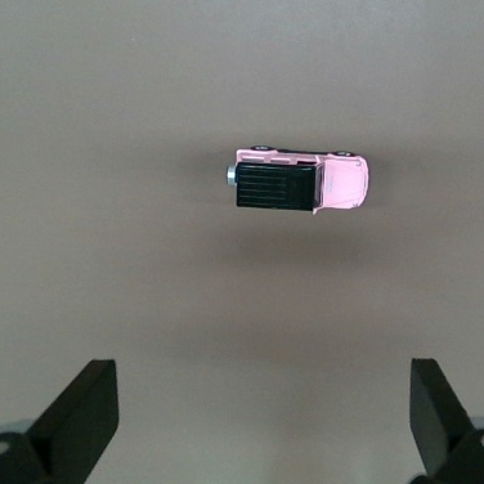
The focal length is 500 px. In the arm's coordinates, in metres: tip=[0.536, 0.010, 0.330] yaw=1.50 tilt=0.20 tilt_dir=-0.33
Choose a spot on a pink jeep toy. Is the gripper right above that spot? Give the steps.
Pink jeep toy: at (270, 178)
Going straight down, the gripper lands at: (300, 164)
Error right in the image ≈ -0.024 m
Error up in the image ≈ -0.010 m
Image right, in the arm's axes = (cos(yaw), sin(yaw)) = (cos(1.50), sin(1.50)) = (0.071, 0.997)
Image up, in the arm's axes = (-sin(yaw), cos(yaw)) = (-0.997, 0.071)
Move = error right × image right + error up × image up = -0.024 × (0.071, 0.997) + (-0.010) × (-0.997, 0.071) = (0.008, -0.025) m
New position = tip + move = (0.536, 0.010) + (0.008, -0.025) = (0.544, -0.015) m
Distance to move = √(0.008² + (-0.025)²) = 0.026 m
Lined up (within 0.02 m)? 0.026 ≥ 0.02, so no
